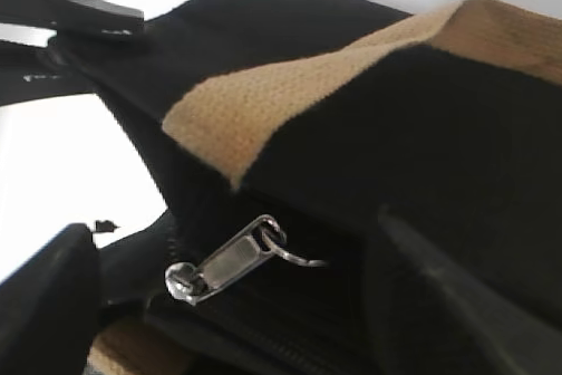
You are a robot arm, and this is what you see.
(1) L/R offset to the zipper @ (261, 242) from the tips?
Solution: 0.3 inches to the right
